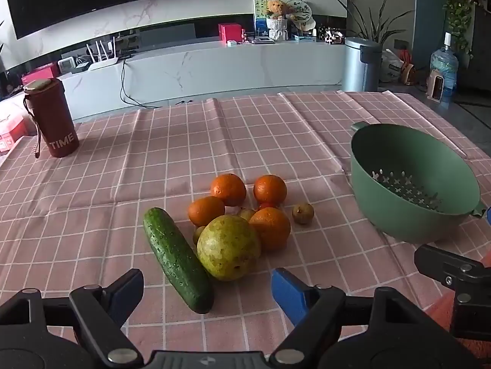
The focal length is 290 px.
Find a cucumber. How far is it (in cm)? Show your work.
Location: (177, 258)
Opposite edges: (162, 271), (193, 250)
Size in the image = √((193 - 162)² + (271 - 250)²) = 37 px
Real size ≈ 3.8 cm
Depth = focal length · real size / size in the image = 290 · 3.8 / 37 = 29.8 cm
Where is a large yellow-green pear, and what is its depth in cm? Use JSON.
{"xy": [228, 247], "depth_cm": 25.9}
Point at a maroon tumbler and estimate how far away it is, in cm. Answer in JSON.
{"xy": [55, 119], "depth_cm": 49.2}
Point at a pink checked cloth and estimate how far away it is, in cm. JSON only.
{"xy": [129, 150], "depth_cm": 52.1}
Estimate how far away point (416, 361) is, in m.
0.05
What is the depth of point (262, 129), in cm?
52.6
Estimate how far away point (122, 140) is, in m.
0.56
